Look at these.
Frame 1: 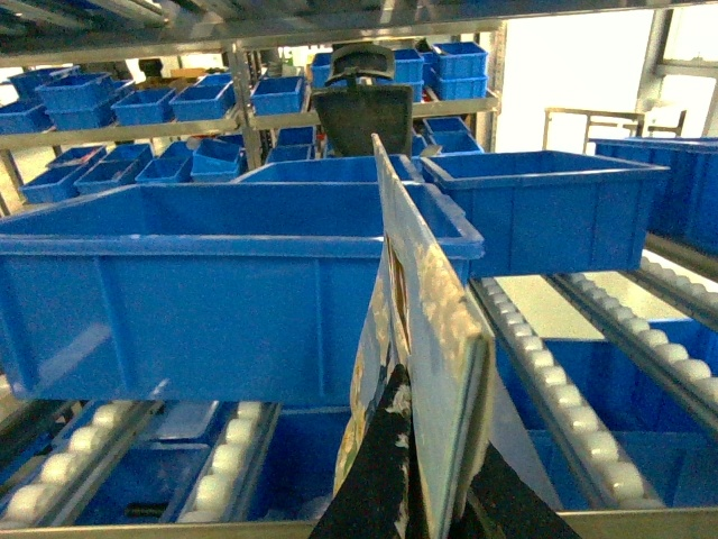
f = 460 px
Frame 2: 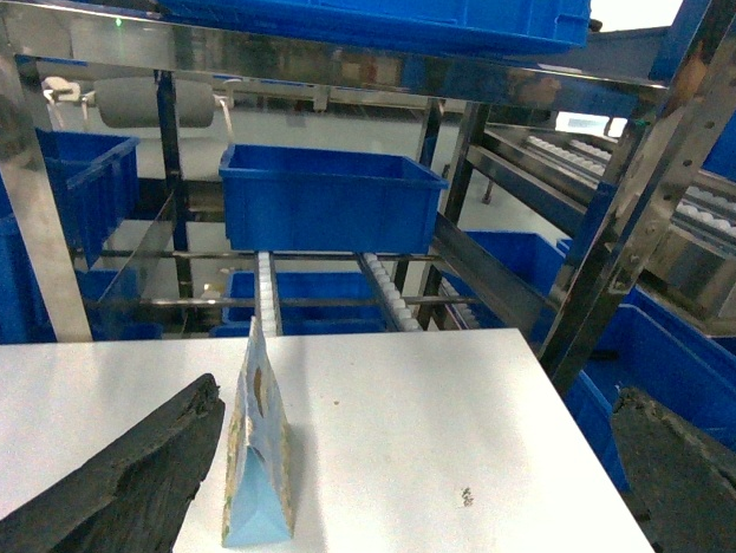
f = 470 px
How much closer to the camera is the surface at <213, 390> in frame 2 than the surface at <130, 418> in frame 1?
36.6 centimeters
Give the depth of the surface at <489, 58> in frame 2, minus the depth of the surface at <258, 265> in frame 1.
10.1 centimeters
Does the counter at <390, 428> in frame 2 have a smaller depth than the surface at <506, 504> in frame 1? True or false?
false
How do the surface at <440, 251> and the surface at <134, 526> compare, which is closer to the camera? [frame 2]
the surface at <134, 526>
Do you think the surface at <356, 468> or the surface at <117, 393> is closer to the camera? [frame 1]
the surface at <356, 468>
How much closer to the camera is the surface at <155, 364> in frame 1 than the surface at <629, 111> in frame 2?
12.5 centimeters
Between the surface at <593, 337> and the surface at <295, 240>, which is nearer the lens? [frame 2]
the surface at <593, 337>
